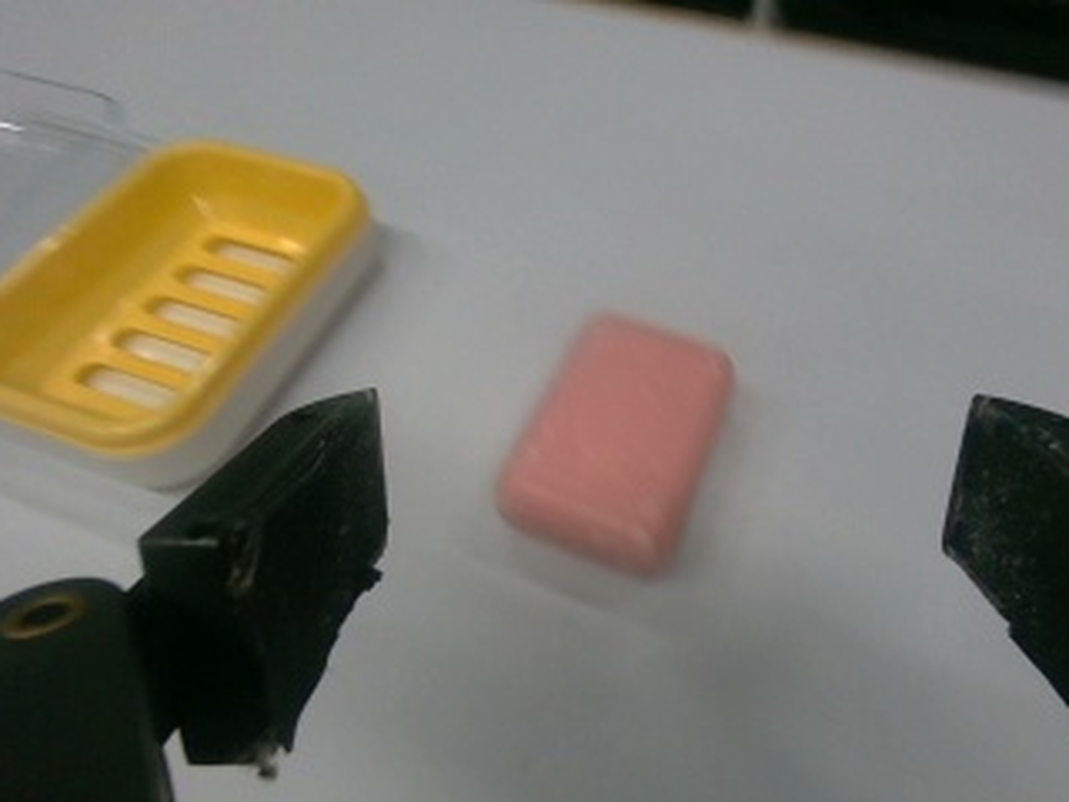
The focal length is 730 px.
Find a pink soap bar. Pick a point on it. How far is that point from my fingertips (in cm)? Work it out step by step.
Where the fingertips would meet: pixel (650, 442), depth: about 11.2 cm
Pink soap bar: pixel (602, 472), depth: about 20.4 cm
Ahead = object depth - fingertip depth = 20.4 - 11.2 = 9.2 cm
Right of the fingertips: about -0.6 cm
Down from the fingertips: about 1.4 cm
Straight-line distance = sqrt(ahead^2 + right^2 + down^2) = sqrt(9.2^2 + (-0.6)^2 + 1.4^2) = 9.3 cm
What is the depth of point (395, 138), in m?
0.347
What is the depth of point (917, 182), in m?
0.333
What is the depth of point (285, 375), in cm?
24.6
